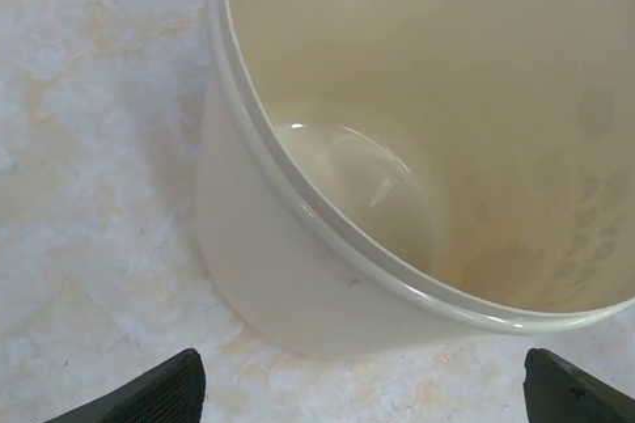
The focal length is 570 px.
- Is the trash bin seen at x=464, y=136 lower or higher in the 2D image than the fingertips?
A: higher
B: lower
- A
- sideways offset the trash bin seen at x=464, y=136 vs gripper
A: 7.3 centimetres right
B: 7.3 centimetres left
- A
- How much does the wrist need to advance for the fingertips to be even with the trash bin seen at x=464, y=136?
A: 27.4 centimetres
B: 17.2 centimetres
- A
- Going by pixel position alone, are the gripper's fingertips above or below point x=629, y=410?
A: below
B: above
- B
